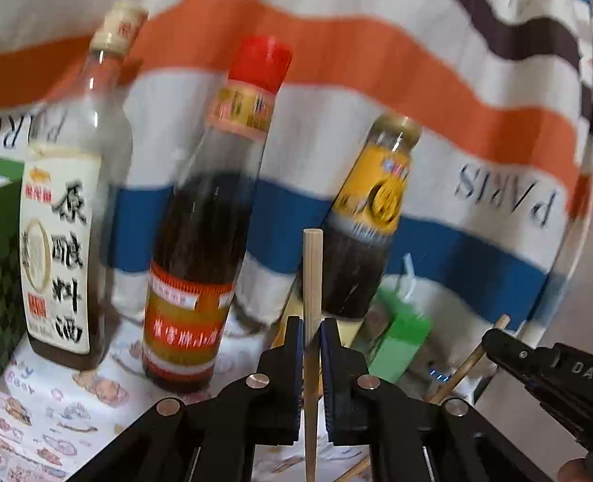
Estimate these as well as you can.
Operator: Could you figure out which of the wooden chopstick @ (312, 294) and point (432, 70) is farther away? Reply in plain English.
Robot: Between the wooden chopstick @ (312, 294) and point (432, 70), the greater distance from the camera belongs to point (432, 70).
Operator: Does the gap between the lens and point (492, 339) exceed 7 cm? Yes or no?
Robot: yes
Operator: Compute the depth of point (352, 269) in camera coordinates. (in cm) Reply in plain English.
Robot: The depth of point (352, 269) is 18.9 cm.
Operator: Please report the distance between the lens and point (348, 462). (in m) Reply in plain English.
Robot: Point (348, 462) appears at a camera distance of 0.221 m.
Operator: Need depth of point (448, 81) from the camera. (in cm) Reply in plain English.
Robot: Along the camera's viewing axis, point (448, 81) is 19.6 cm out.
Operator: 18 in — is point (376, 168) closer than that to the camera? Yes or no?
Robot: yes
